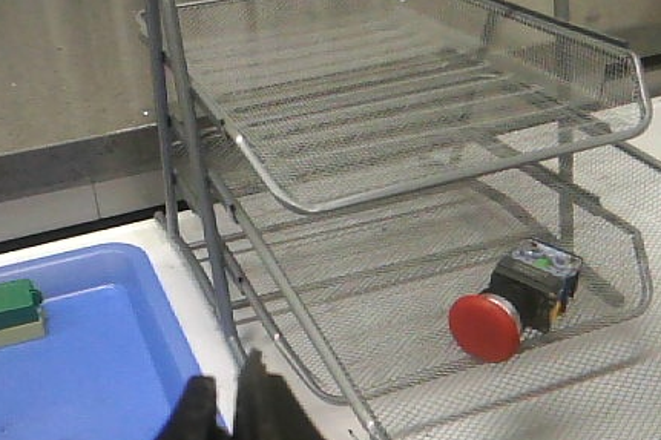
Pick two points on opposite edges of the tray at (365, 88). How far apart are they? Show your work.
Physical size ≈ 26.6 cm
Edges: (211, 114), (623, 48)
Size in pixels = √((623 - 211)² + (114 - 48)²) = 417 px
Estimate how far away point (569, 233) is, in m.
0.558
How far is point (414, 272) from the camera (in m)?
0.598
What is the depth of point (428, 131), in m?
0.472
